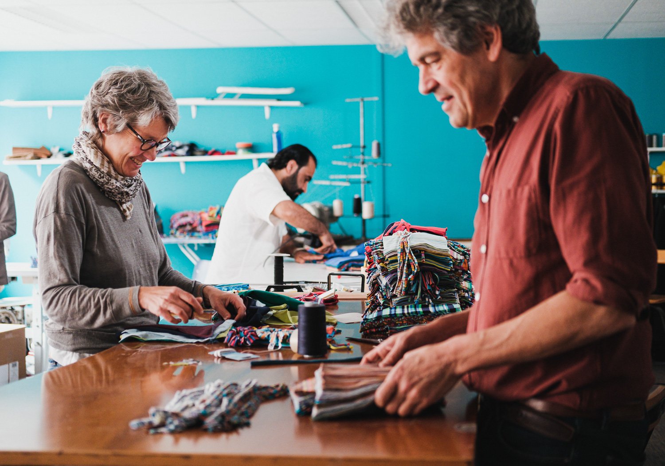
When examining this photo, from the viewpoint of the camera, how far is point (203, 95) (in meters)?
6.46

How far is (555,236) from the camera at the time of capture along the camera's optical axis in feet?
3.38

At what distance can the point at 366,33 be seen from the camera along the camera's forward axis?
5.87m

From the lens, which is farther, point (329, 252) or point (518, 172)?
point (329, 252)

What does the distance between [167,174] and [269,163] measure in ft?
8.22

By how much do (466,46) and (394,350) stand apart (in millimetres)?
652

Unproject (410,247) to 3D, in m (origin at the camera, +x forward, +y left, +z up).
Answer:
(1.88, -0.24, -0.05)

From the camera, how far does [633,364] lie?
42.0 inches

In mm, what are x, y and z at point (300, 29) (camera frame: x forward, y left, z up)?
(5652, 303, 1923)

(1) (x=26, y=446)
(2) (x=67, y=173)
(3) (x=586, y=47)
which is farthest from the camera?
(3) (x=586, y=47)

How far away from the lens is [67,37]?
598cm

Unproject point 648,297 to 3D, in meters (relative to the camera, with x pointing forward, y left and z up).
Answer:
(1.02, -0.54, -0.11)

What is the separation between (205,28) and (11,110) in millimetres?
2631

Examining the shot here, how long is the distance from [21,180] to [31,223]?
51 centimetres

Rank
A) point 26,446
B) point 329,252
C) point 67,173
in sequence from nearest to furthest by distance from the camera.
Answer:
1. point 26,446
2. point 67,173
3. point 329,252

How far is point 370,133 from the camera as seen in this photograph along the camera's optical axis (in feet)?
20.8

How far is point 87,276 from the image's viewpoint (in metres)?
1.85

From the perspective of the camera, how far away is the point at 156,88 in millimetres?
2021

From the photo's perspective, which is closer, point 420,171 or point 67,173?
point 67,173

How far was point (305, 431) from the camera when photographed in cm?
107

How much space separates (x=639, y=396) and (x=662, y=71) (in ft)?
19.6

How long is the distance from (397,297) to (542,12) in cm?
421
